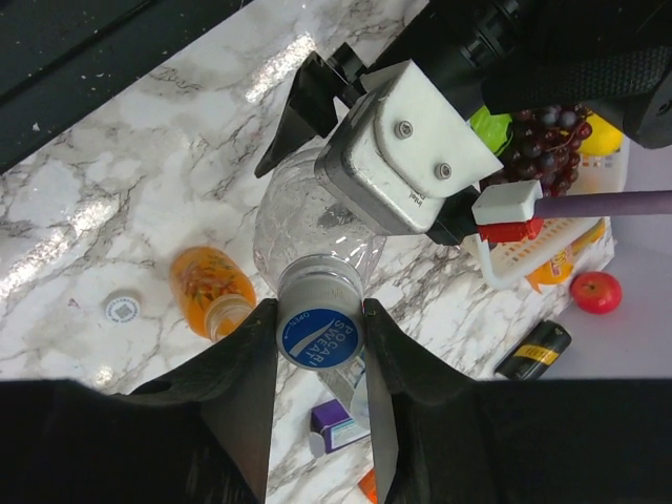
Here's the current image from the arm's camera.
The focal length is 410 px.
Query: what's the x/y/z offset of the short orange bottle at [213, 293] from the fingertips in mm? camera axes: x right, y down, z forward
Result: -93, 11, 176
